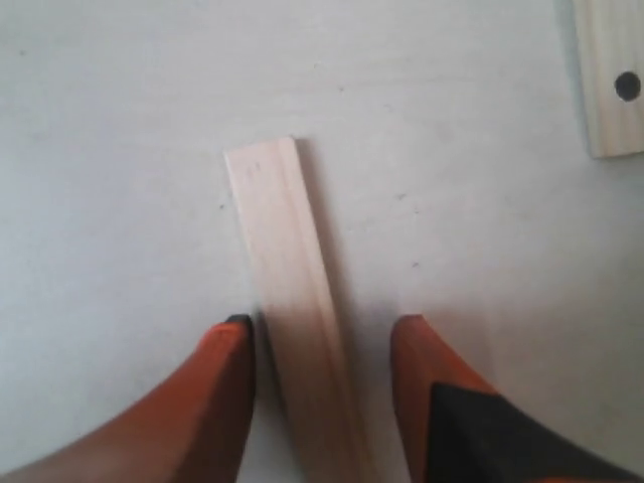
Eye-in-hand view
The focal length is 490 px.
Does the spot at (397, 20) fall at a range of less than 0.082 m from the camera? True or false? False
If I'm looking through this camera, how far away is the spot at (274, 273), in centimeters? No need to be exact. 12 cm
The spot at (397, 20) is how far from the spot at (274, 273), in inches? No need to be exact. 3 in
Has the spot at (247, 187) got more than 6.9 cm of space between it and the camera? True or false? True
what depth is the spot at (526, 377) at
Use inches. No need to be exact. 5 in
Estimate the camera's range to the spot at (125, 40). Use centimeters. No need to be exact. 12 cm
